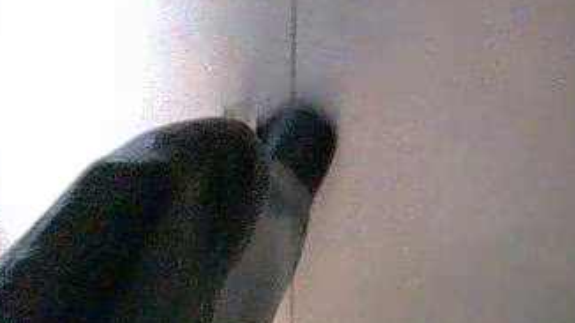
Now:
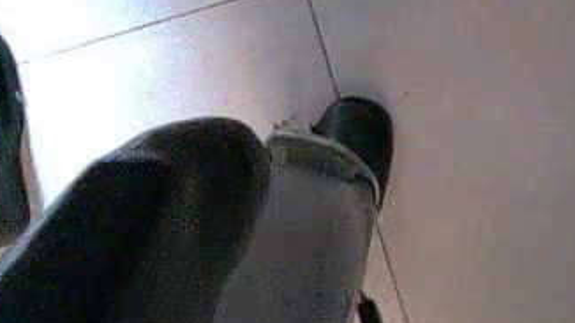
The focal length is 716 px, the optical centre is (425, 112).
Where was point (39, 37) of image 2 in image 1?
out of view
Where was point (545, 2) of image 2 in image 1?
[514, 73]
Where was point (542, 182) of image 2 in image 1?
[459, 238]
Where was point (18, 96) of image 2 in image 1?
out of view
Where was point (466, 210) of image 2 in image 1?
[380, 244]
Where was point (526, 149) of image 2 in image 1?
[454, 203]
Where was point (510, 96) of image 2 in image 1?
[454, 149]
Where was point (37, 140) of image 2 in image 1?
out of view
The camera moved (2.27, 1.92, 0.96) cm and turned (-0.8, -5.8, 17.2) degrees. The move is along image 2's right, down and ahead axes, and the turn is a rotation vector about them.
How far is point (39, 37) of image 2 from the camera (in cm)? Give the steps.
Same point in image 1: out of view, so can't triangulate
Estimated depth ≈ 60.7 cm
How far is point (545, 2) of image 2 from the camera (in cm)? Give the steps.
Same point in image 1: (514, 73)
Lens distortion: small
Without the rotation = (514, 73) rotated by (0.8, 5.8, -17.2) degrees = (570, 26)
Shift in x = 570 − 545 = 25 px
Pixels from centre = 570 − 425 = 145 px
Depth = (focal length × move right − pixels from centre × move ahead) / shift = (716 × 2.27 − 145 × 0.96) / 25 = (1625.32 − 139.2) / 25 = 1486.12 / 25 = 59.4 cm
